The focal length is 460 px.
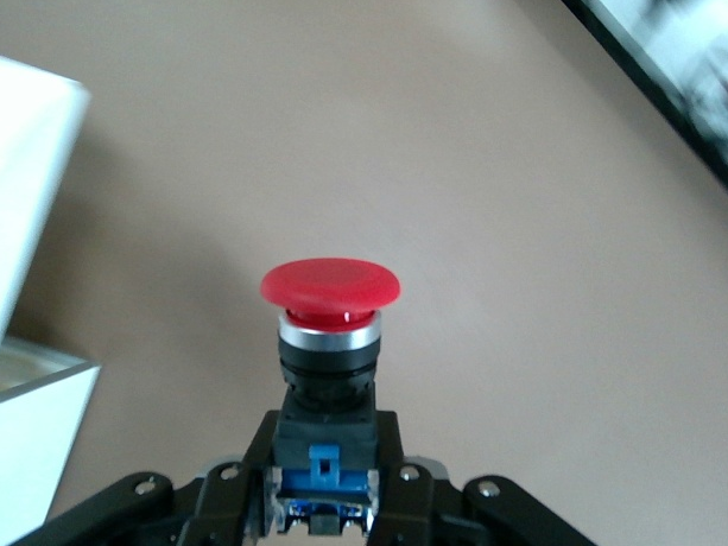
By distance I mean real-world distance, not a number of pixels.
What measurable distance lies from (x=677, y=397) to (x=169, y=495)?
53.3cm

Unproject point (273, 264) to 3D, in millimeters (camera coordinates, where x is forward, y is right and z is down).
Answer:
(457, -90, -9)

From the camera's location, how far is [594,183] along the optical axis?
47.2 cm

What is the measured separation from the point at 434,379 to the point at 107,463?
33.7 cm

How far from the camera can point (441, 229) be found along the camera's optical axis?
1.529 ft

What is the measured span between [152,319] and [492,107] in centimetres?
40.2

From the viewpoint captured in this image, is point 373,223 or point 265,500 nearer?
point 265,500

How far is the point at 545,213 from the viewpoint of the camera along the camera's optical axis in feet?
1.545

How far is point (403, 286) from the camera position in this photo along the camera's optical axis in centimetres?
46.4

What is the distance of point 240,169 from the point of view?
0.453 meters

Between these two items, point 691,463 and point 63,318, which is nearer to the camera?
point 63,318

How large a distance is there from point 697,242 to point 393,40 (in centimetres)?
38.0

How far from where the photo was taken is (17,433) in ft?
1.212

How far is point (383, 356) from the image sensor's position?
1.525ft

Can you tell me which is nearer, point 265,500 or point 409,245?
point 265,500

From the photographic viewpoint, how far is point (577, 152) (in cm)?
47.1

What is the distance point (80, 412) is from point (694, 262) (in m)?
0.642

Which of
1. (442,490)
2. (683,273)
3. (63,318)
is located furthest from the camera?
(683,273)

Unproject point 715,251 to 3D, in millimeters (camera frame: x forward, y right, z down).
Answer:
(480, 371, -23)

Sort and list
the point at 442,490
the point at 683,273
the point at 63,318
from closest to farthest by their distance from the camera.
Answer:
the point at 442,490 → the point at 63,318 → the point at 683,273

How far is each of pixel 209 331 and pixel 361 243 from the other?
0.573ft

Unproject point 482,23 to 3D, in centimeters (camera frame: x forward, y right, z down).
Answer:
(46.3, 12.1, -25.4)

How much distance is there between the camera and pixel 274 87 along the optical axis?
1.485ft
